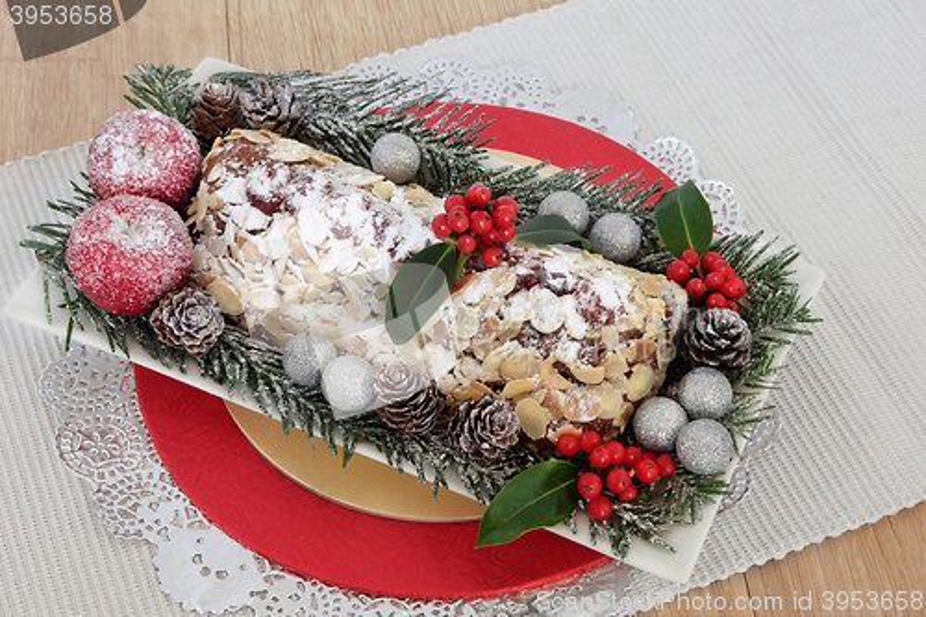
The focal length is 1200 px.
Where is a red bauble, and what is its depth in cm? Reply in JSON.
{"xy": [128, 252], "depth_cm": 52.3}
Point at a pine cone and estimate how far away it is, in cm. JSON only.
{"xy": [187, 321], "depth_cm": 52.9}
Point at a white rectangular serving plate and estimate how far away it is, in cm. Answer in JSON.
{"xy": [638, 554], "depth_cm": 50.8}
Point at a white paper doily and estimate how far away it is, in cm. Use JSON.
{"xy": [247, 575], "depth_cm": 57.5}
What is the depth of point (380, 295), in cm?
53.3
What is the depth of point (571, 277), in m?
0.526
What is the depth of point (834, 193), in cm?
70.9
